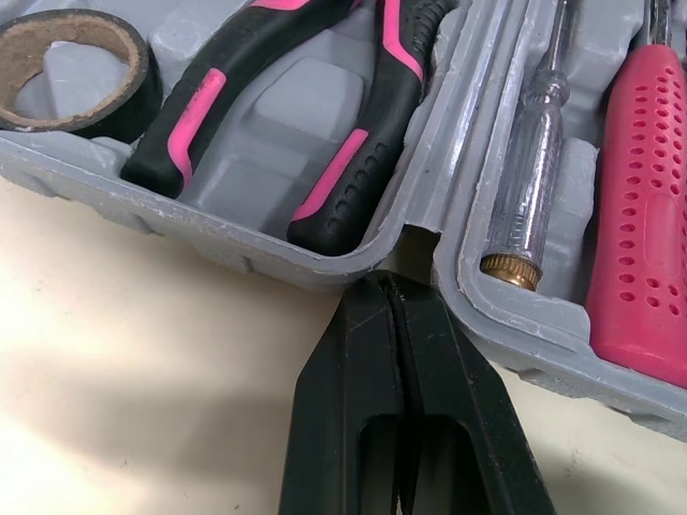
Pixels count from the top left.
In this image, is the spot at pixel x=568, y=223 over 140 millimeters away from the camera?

No

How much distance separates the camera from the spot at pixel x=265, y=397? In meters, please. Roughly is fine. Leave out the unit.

0.09

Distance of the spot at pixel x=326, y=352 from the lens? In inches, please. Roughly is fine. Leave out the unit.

3

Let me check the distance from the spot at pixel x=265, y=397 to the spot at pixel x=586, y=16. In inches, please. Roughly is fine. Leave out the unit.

6

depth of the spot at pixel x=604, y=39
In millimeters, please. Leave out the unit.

130

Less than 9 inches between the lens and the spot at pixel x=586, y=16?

Yes

